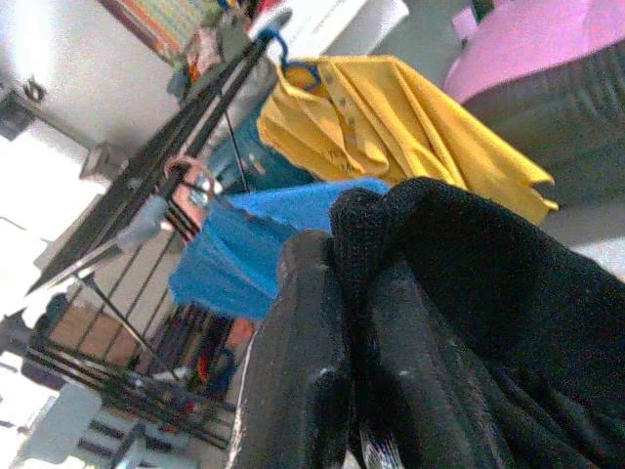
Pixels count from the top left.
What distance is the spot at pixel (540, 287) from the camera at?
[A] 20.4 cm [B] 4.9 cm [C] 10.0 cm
[C] 10.0 cm
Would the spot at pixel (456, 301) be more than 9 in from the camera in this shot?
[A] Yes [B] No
[B] No
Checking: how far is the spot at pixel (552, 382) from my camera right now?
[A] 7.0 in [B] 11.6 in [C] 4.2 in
[C] 4.2 in
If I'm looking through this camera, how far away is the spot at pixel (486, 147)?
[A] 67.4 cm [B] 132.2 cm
[A] 67.4 cm
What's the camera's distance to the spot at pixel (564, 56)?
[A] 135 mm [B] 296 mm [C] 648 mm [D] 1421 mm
[C] 648 mm
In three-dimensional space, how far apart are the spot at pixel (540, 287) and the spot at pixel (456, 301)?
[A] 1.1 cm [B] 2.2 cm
[B] 2.2 cm
